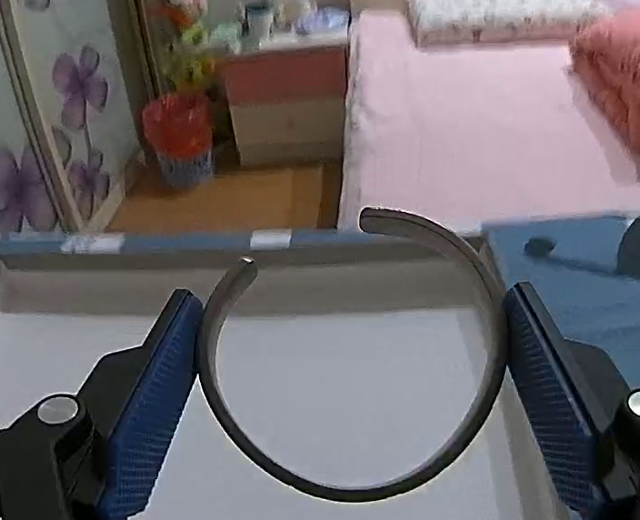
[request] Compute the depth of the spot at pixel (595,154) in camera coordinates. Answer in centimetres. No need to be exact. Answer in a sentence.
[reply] The spot at pixel (595,154) appears at a camera distance of 101 centimetres.
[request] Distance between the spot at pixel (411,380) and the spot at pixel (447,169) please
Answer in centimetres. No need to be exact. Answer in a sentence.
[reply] The distance separating the spot at pixel (411,380) and the spot at pixel (447,169) is roughly 84 centimetres.
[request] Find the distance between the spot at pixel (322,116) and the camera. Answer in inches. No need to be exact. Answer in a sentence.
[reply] The z-distance from the camera to the spot at pixel (322,116) is 76 inches.
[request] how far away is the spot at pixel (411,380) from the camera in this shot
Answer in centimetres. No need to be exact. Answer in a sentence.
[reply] Relative to the camera, the spot at pixel (411,380) sits at a depth of 27 centimetres.
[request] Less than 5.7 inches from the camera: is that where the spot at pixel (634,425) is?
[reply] yes
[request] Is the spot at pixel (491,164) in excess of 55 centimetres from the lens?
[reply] yes
